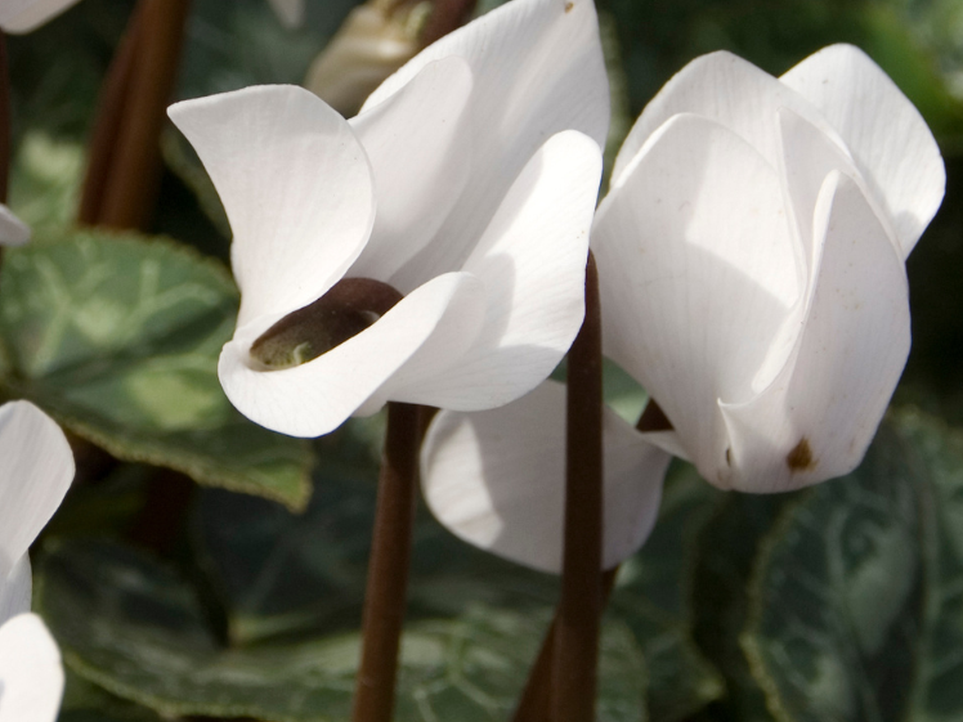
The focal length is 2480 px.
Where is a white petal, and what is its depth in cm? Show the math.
Position in the image: (698, 277)
Endpoints: (693, 115), (707, 479)
Apparent size = sqrt((707 - 693)^2 + (479 - 115)^2) = 364 px
Physical size ≈ 3.6 cm
Depth = focal length * physical size / apparent size = 2480 * 3.6 / 364 = 24.5 cm
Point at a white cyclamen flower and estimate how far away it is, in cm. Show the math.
Position in the image: (415, 219)
Endpoints: (231, 399), (598, 40)
Apparent size = sqrt((598 - 231)^2 + (399 - 40)^2) = 513 px
Physical size ≈ 5.0 cm
Depth = focal length * physical size / apparent size = 2480 * 5.0 / 513 = 24.2 cm
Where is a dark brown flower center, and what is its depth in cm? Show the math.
Position in the image: (322, 323)
Endpoints: (255, 362), (390, 287)
Apparent size = sqrt((390 - 255)^2 + (362 - 287)^2) = 154 px
Physical size ≈ 1.5 cm
Depth = focal length * physical size / apparent size = 2480 * 1.5 / 154 = 24.2 cm
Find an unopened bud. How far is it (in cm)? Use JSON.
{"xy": [395, 23], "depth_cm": 34.5}
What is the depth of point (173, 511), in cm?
38.1
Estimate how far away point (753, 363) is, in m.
0.25
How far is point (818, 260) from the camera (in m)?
0.24
